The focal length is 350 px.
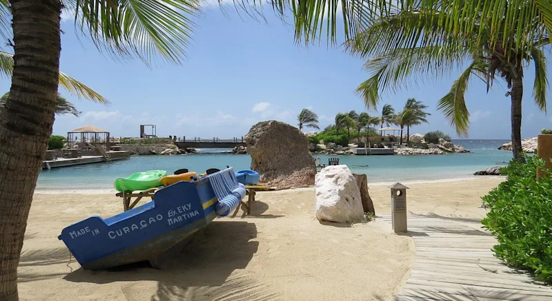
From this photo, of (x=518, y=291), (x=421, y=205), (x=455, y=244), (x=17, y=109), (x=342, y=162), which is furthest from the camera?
(x=342, y=162)

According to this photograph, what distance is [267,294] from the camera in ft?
10.4

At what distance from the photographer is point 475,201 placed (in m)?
8.92

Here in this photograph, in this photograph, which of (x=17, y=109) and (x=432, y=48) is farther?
(x=432, y=48)

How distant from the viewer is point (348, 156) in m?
48.9

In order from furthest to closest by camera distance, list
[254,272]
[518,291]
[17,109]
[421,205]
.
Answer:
[421,205]
[254,272]
[518,291]
[17,109]

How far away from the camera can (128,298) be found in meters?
3.12

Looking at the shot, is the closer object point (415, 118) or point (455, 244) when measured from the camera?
point (455, 244)

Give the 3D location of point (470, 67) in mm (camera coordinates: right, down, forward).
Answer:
(4957, -2123, 8922)

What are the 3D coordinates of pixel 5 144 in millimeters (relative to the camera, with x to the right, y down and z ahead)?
(-1283, -26, 1662)

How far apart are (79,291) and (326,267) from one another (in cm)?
245

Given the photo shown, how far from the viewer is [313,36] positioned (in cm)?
209

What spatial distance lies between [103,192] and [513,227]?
12.9 m

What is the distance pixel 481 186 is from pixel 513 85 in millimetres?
5456

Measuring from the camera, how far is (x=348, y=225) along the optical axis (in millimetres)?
5715

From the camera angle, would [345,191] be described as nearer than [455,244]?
No

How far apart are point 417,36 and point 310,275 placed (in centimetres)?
297

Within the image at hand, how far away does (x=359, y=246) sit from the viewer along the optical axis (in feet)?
14.9

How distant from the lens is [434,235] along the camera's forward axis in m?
4.96

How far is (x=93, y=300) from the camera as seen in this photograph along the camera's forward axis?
3.09m

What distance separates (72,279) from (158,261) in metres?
0.86

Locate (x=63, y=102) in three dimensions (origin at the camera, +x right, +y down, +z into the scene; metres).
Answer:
(-21.18, -4.82, 35.03)

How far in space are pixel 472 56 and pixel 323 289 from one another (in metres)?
6.96
